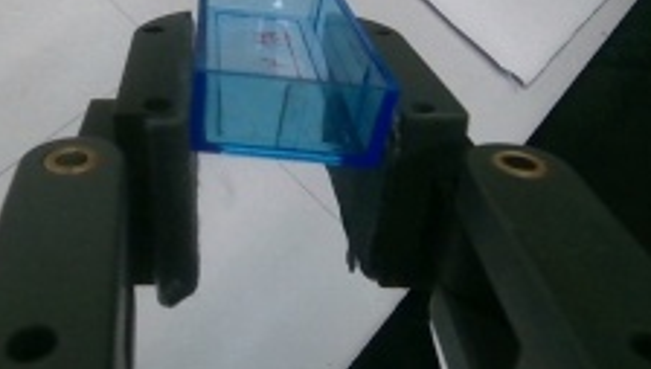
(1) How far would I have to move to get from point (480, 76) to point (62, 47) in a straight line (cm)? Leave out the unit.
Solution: 15.2
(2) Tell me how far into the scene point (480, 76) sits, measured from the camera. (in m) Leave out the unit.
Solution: 0.246
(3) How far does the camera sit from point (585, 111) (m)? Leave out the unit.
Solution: 0.262
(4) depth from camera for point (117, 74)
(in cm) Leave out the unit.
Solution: 19.3
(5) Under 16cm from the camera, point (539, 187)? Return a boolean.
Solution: True
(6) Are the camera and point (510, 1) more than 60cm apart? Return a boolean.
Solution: False
